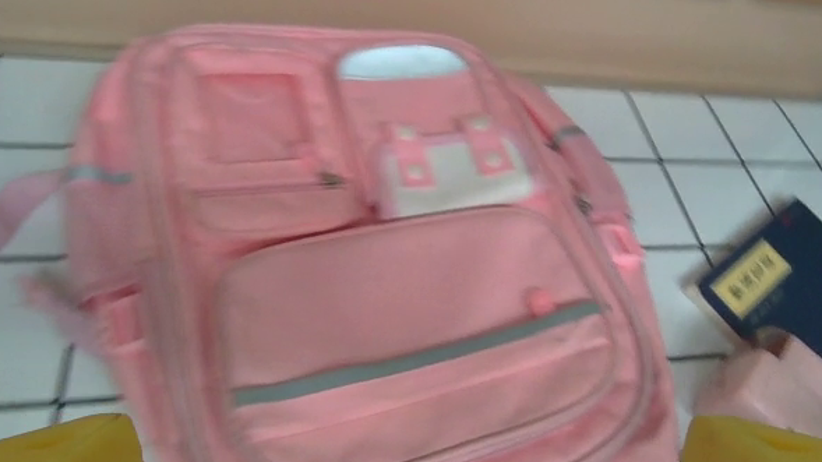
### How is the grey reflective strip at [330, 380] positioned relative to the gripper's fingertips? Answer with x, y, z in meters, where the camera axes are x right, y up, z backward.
(-0.040, -0.039, -0.196)

